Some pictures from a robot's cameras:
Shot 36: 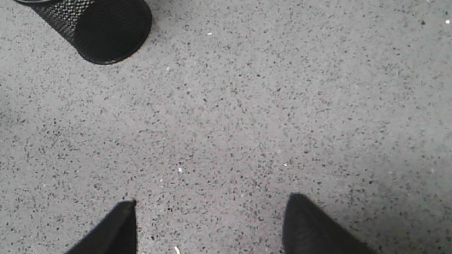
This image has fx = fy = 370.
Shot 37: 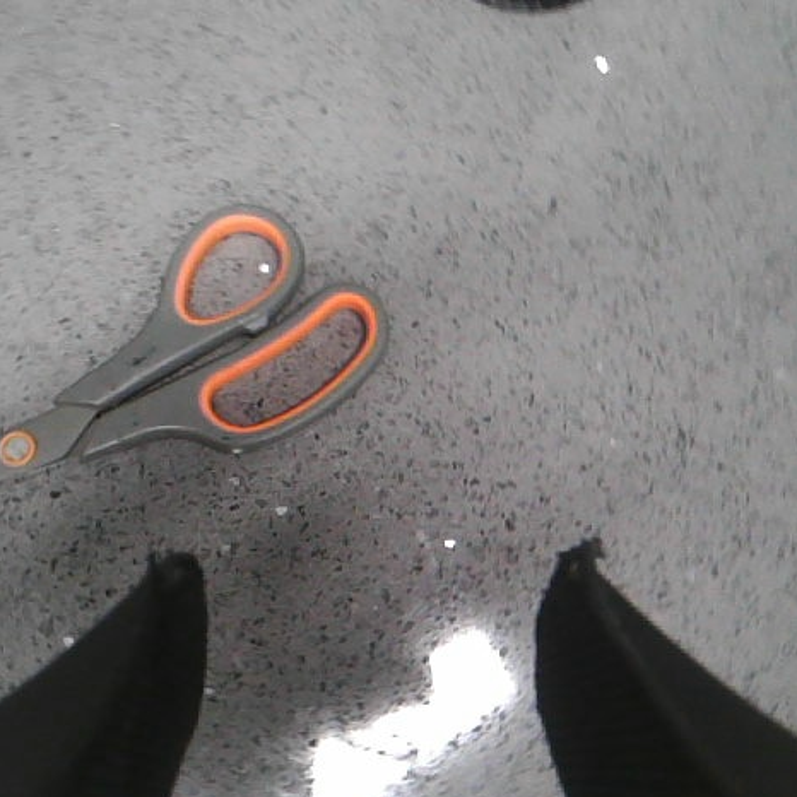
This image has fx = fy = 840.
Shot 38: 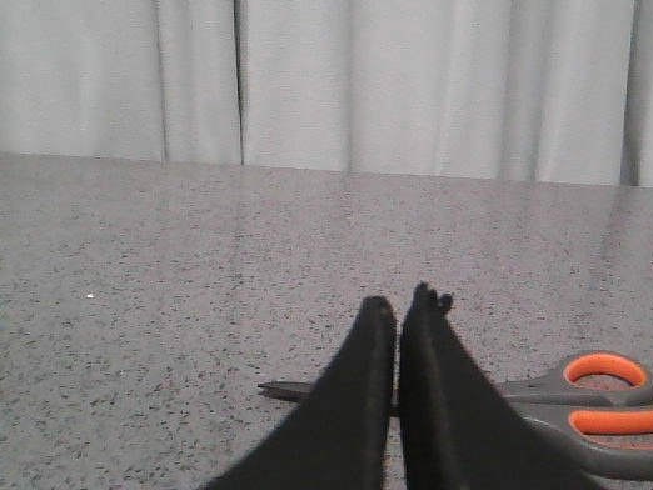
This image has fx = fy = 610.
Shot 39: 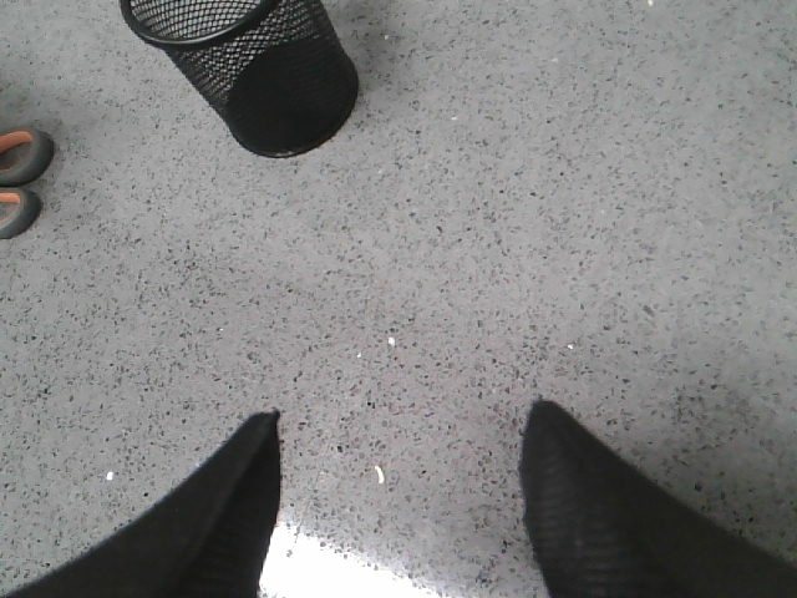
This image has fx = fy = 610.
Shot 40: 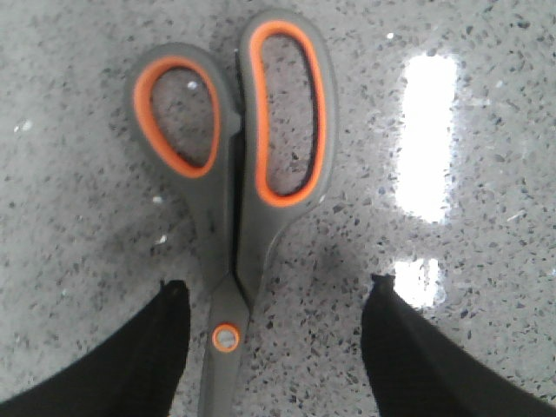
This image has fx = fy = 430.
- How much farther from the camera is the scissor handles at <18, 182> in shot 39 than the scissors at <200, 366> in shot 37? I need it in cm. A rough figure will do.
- 11 cm
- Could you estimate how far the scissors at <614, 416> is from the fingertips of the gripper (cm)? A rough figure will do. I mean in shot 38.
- 20 cm
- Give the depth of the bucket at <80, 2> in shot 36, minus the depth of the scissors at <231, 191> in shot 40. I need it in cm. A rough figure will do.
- 12 cm
